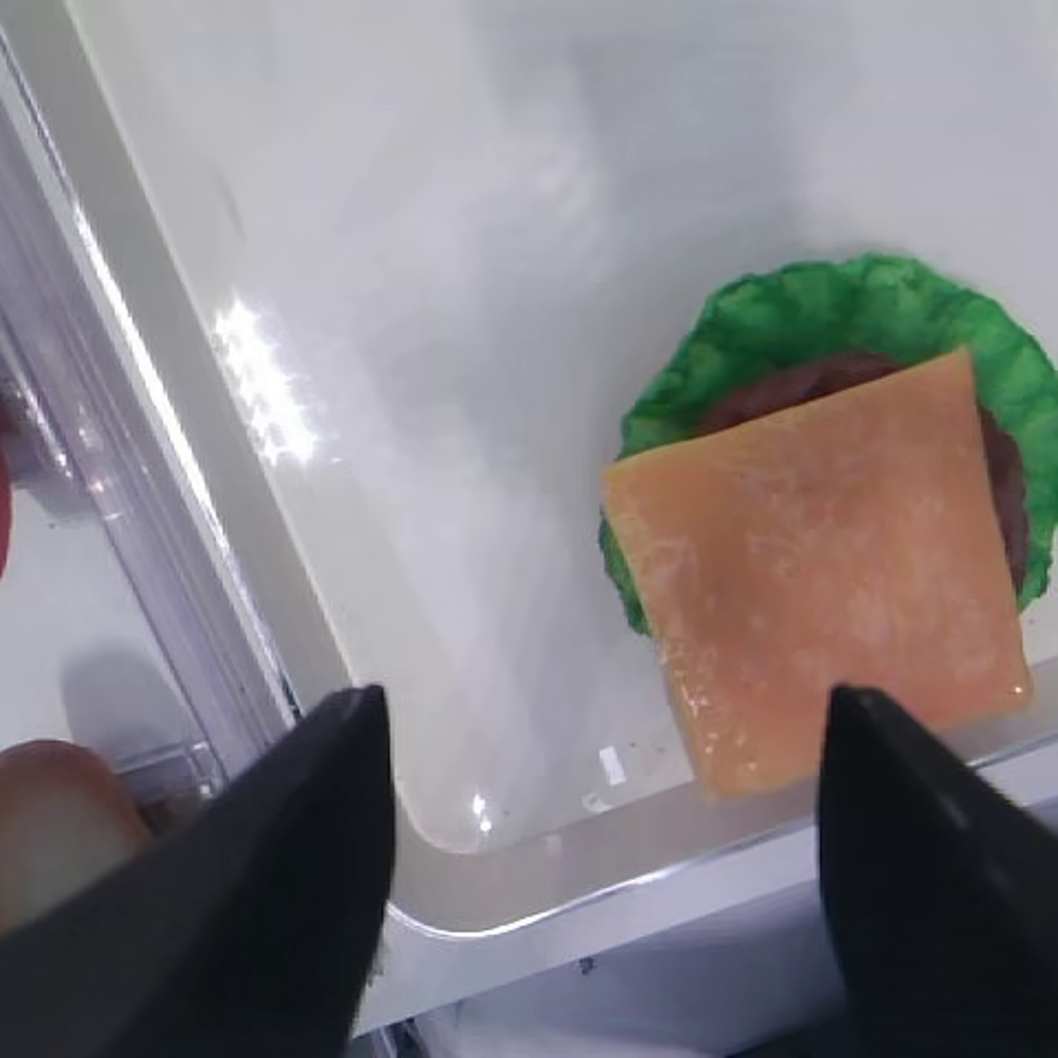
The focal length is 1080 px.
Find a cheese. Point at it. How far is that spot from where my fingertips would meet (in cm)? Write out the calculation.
Where the fingertips would meet: at (611, 729), depth ≈ 12.1 cm
Cheese: at (812, 549), depth ≈ 24.2 cm
Ahead = object depth - fingertip depth = 24.2 - 12.1 = 12.1 cm
Right of the fingertips ≈ 4.6 cm
Down from the fingertips ≈ -1.2 cm
Straight-line distance = √(ahead² + right² + down²) = √(12.1² + 4.6² + (-1.2)²) = 13.0 cm
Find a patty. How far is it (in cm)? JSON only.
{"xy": [827, 375], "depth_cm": 24.2}
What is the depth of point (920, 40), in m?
0.264
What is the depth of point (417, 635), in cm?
29.3
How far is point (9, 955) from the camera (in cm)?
6.8
